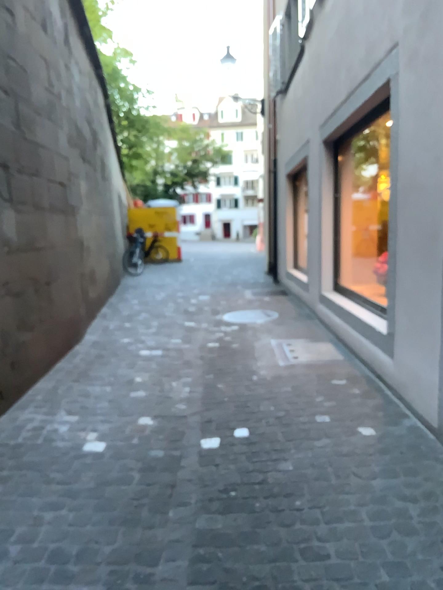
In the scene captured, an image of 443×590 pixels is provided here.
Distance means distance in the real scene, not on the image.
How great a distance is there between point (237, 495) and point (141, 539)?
478mm

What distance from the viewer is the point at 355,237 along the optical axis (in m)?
4.64

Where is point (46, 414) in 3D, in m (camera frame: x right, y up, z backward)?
(-1.10, -0.80, -3.14)

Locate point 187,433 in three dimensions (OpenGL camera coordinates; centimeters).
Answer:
(-20, -84, -290)

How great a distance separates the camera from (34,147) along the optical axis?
4.13m

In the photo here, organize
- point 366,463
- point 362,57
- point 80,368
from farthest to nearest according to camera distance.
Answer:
1. point 80,368
2. point 362,57
3. point 366,463

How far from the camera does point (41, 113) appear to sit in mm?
4426

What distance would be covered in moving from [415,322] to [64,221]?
3.40 m

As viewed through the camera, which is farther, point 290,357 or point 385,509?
point 290,357

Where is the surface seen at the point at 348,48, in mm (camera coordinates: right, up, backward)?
(1062, 1996, -4148)

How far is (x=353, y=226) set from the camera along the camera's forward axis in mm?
4664

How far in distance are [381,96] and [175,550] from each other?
3.13 metres

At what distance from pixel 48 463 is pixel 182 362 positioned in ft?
6.12

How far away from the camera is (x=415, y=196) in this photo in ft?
9.30

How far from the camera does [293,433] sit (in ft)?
9.21

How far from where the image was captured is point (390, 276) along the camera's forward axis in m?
3.14

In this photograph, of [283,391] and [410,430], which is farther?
[283,391]

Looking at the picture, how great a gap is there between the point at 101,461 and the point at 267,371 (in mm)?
1720

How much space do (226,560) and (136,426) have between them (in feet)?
4.26

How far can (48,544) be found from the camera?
1927mm

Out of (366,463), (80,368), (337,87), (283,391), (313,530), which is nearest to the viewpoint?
(313,530)

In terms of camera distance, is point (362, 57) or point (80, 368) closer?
point (362, 57)

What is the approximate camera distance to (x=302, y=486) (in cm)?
226
